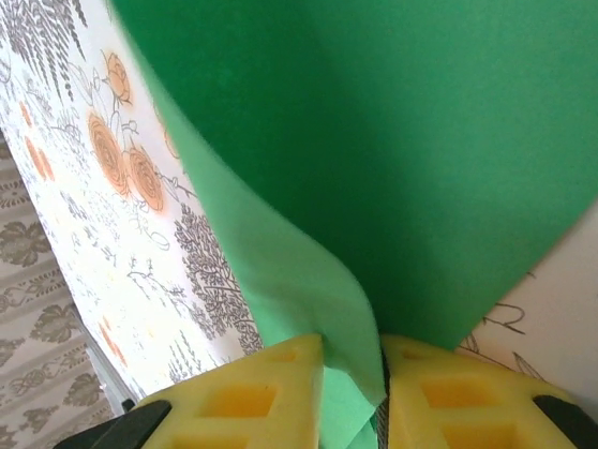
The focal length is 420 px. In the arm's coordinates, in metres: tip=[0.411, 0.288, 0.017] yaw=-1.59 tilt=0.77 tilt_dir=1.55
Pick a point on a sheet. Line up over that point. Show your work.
Sheet: at (429, 128)
Going straight down, the gripper lands at: (351, 350)
Offset right in the image: about 0.014 m
Offset up in the image: about 0.053 m
Image right, in the arm's axes = (cos(yaw), sin(yaw)) = (cos(-1.59), sin(-1.59)) = (-0.019, -1.000)
Image up, in the arm's axes = (-sin(yaw), cos(yaw)) = (1.000, -0.019)
Move = offset right * image right + offset up * image up = 0.014 * (-0.019, -1.000) + 0.053 * (1.000, -0.019) = (0.053, -0.015) m
Target = tip + move = (0.411, 0.288) + (0.053, -0.015) = (0.464, 0.273) m
Distance to move = sqrt(0.053^2 + (-0.015)^2) = 0.055 m
Already lined up (within 0.02 m)? 0.055 >= 0.02, so no
